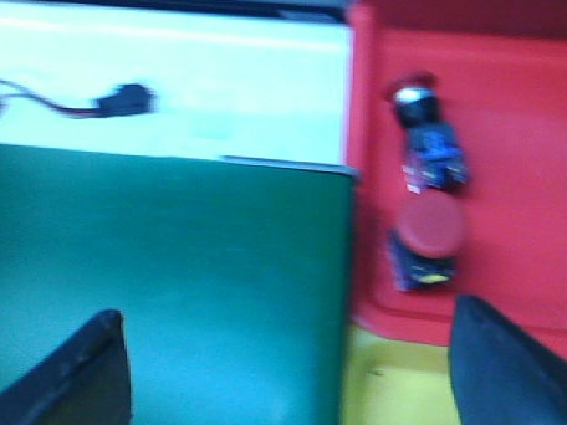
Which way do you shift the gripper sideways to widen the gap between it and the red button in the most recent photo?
Left
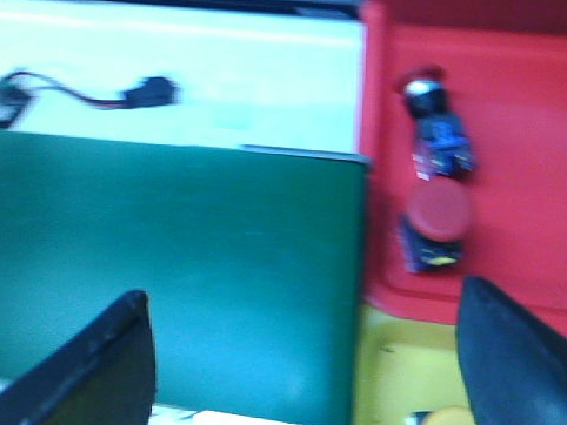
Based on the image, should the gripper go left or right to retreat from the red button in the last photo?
Left
